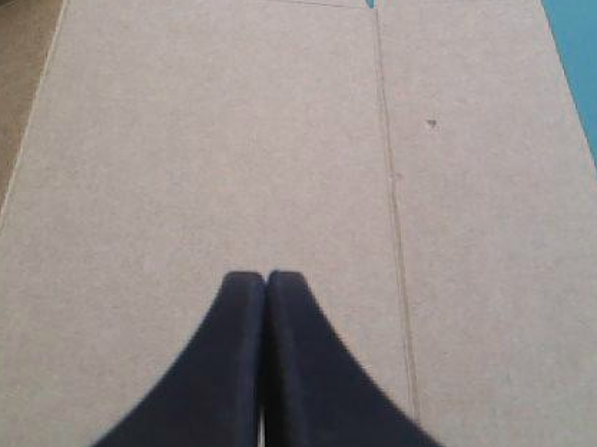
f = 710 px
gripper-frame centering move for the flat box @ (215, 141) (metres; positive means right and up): -0.023, -0.056
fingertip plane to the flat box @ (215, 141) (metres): 0.232
